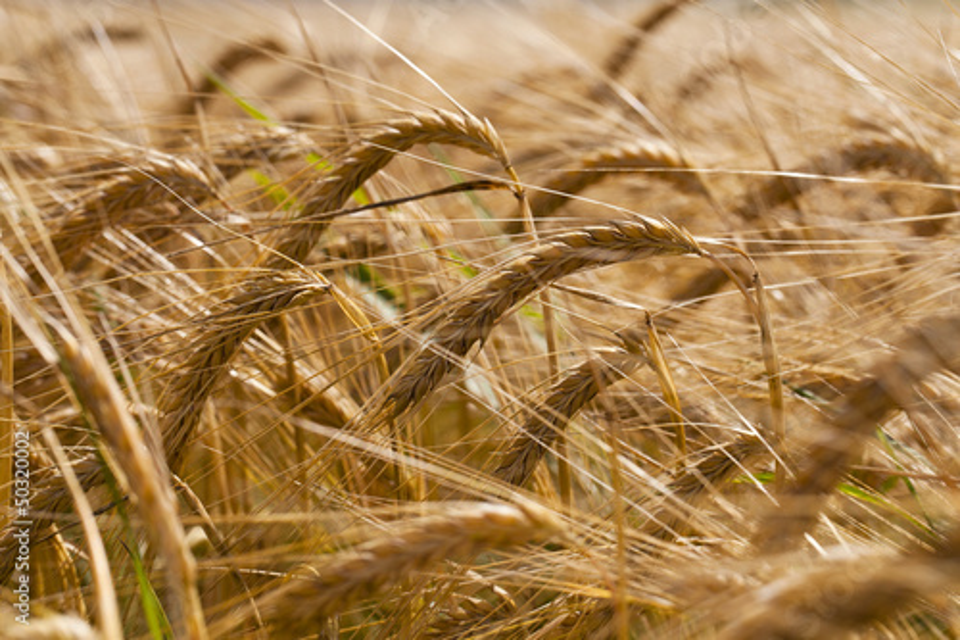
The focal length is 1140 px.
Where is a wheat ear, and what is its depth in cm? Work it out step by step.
Position in the image: (398, 562)
Opposite edges: (221, 631), (540, 508)
Size in the image = √((540 − 221)² + (631 − 508)²) = 342 px
True size ≈ 7.5 cm
Distance = focal length × true size / size in the image = 1140 × 7.5 / 342 = 25.0 cm
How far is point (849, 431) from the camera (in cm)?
23.6
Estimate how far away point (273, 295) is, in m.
0.326
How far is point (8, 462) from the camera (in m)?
0.328
